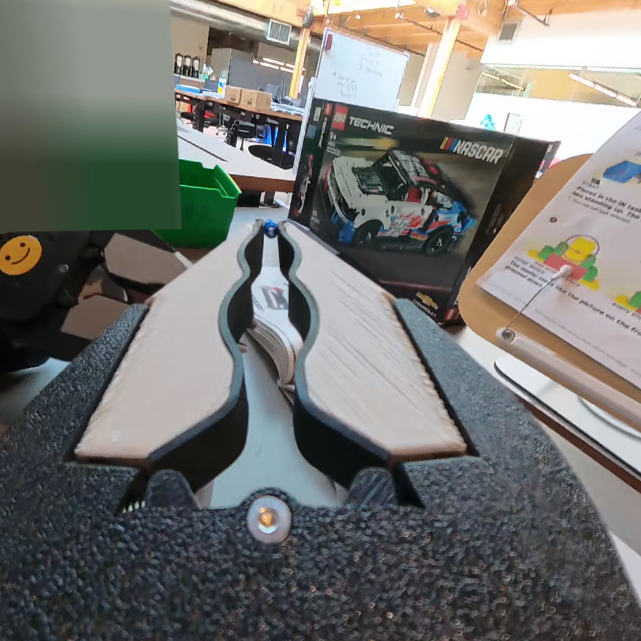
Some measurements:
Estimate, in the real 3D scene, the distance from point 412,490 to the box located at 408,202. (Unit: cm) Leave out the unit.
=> 59.8
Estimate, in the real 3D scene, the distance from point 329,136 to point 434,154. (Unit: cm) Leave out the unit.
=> 26.0
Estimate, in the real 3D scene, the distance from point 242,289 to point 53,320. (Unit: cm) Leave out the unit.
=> 16.6
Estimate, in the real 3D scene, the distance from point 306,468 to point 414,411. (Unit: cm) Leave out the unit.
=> 26.2
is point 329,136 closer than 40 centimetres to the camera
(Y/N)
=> N
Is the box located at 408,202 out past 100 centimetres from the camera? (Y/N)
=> N
